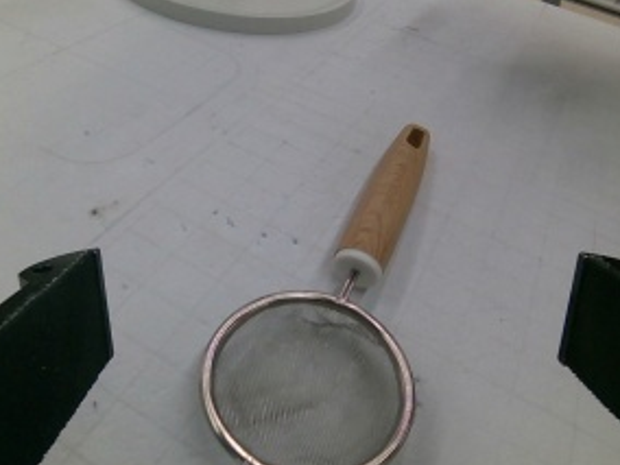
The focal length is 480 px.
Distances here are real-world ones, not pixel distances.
The distance of the spot at column 51, row 400 from the spot at column 398, row 169 is about 193 millimetres.
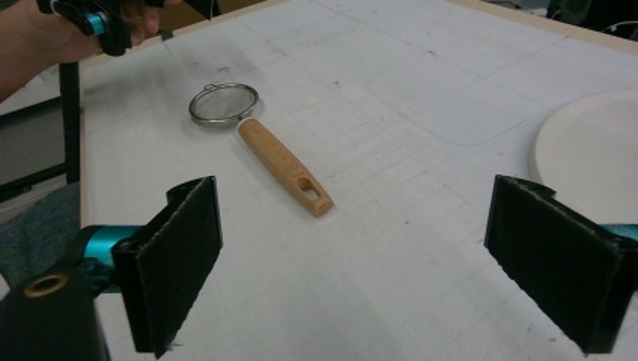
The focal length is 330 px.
The distance of the spot at column 562, row 328 from the spot at column 388, row 205 is about 151 millimetres.
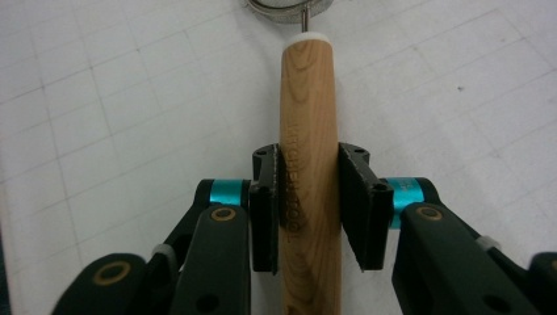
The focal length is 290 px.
The distance of the spot at column 382, row 232 from the spot at column 364, row 106 is about 69 millimetres.
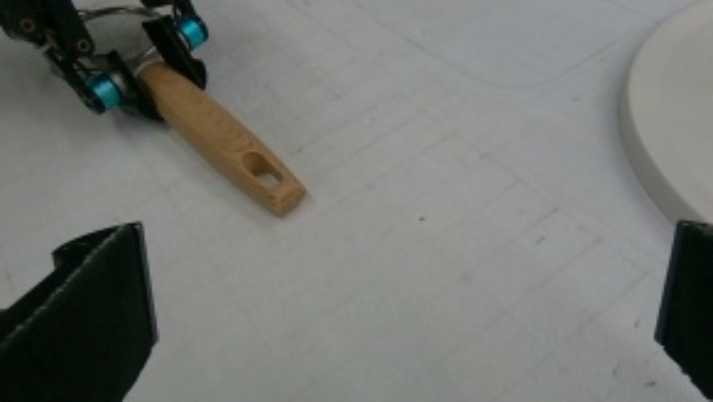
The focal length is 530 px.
The distance of the spot at column 679, row 113 from the spot at column 630, row 50 is about 62 millimetres.
